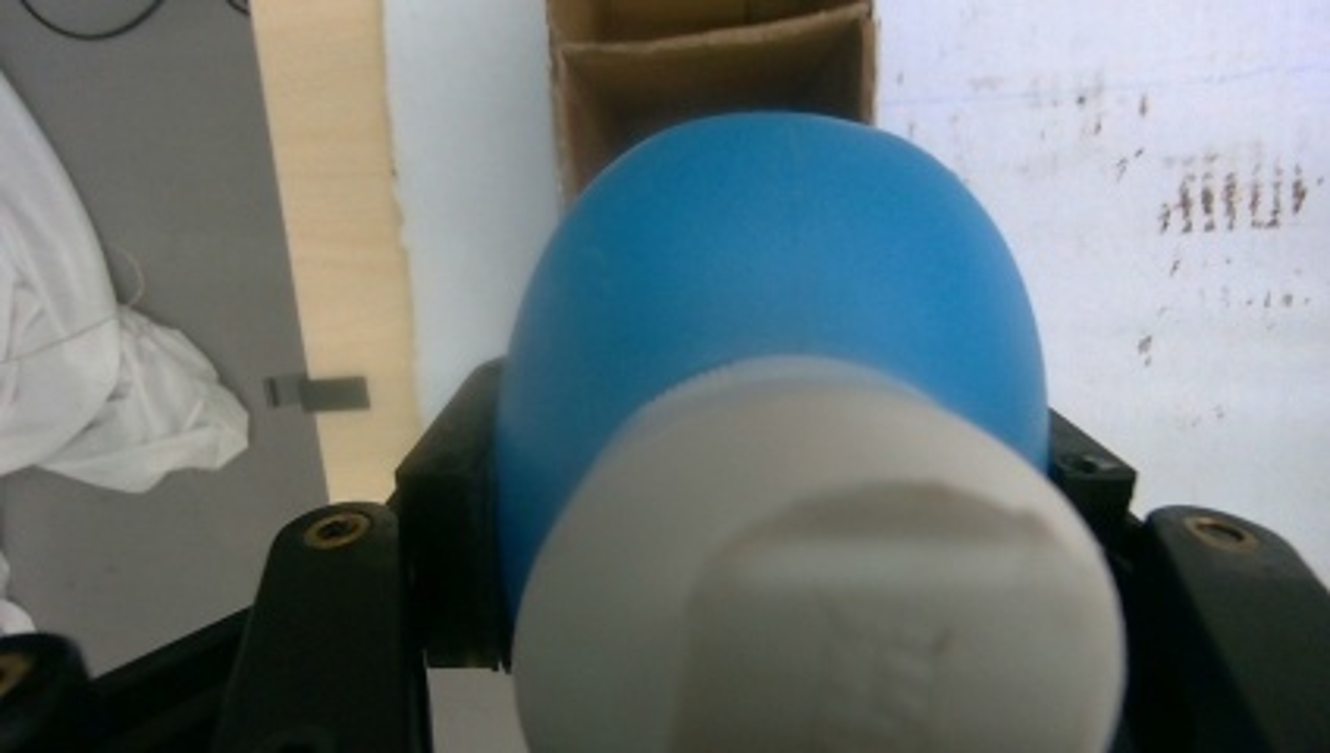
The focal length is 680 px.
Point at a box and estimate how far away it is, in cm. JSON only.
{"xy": [663, 61], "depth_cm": 22.9}
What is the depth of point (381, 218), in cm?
40.8
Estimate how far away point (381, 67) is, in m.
0.39
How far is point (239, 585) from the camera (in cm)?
119.9
